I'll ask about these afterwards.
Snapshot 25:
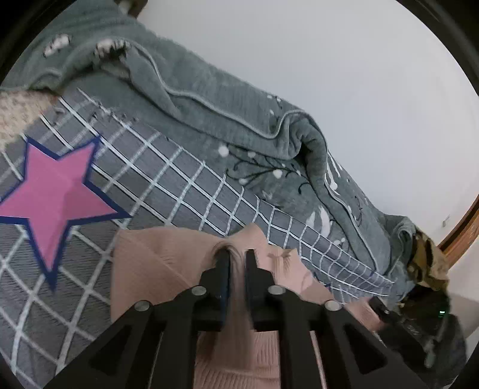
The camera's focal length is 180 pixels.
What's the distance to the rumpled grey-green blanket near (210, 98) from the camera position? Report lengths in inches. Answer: About 11 inches from the camera.
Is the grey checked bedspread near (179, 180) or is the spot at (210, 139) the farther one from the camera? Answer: The more distant is the spot at (210, 139).
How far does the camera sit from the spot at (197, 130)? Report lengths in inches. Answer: 11 inches, roughly.
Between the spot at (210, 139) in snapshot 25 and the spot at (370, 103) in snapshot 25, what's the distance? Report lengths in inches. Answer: Straight line: 28 inches.
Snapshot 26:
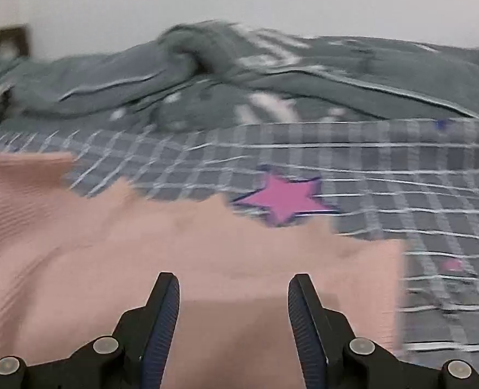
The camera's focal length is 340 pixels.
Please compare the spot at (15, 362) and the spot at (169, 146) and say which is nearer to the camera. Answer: Looks like the spot at (15, 362).
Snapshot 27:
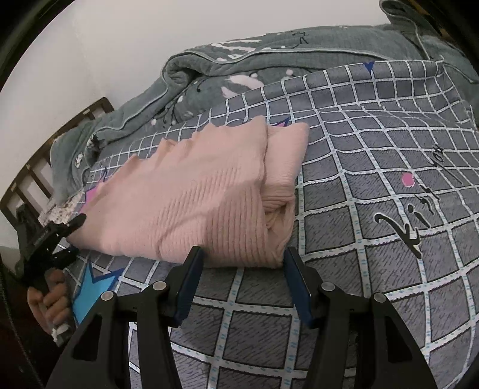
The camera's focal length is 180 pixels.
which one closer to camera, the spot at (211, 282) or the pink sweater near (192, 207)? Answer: The spot at (211, 282) is in front.
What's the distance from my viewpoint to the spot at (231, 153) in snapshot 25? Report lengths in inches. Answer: I'd estimate 13 inches.
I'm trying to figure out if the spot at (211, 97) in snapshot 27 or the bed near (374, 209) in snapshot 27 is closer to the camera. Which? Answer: the bed near (374, 209) in snapshot 27
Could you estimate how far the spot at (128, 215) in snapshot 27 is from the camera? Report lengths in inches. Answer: I'd say 7 inches.
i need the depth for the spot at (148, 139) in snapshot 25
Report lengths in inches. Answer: About 9 inches from the camera.
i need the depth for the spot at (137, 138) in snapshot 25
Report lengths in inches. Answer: I'd say 9 inches.
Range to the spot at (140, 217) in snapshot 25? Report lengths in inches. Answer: 7 inches or so.
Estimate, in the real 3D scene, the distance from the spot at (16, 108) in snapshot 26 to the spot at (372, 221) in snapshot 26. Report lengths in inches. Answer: About 27 inches, straight-line.
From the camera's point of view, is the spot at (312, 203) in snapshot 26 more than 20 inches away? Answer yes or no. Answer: no
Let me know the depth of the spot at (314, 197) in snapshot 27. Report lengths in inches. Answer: About 6 inches.
